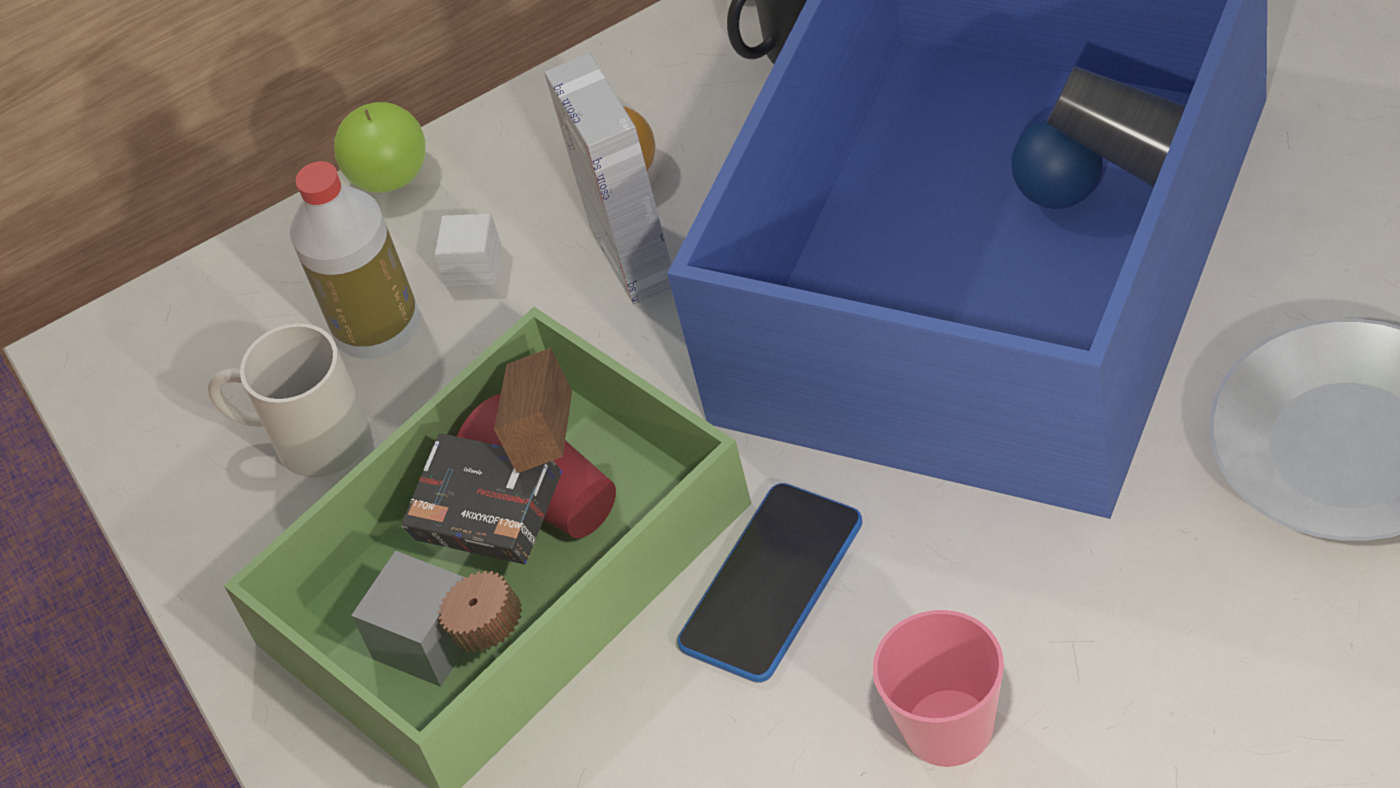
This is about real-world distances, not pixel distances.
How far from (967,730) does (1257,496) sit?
273mm

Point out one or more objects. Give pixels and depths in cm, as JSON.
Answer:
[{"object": "box", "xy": [480, 500], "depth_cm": 180.0}, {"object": "block", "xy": [533, 410], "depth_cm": 178.0}]

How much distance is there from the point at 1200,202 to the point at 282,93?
0.878 meters

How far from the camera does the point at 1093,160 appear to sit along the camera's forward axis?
193.2 cm

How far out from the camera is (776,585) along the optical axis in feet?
5.916

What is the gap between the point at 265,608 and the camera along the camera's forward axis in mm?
1778

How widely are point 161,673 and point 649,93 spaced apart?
3.370ft

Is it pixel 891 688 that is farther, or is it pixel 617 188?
pixel 617 188

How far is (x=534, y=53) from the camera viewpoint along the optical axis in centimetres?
246.6

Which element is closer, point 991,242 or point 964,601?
point 964,601

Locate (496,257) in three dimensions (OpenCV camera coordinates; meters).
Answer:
(-0.156, -0.104, 2.026)

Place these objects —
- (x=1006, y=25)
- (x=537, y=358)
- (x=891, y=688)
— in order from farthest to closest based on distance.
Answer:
(x=1006, y=25) → (x=537, y=358) → (x=891, y=688)

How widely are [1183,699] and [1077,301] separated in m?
0.338

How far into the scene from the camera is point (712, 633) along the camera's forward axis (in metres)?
1.788

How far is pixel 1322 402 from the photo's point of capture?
1.827 metres

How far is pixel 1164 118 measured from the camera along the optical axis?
74.20 inches

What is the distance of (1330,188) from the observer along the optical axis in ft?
6.386

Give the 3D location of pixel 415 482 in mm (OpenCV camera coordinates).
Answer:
(-203, 63, 1888)
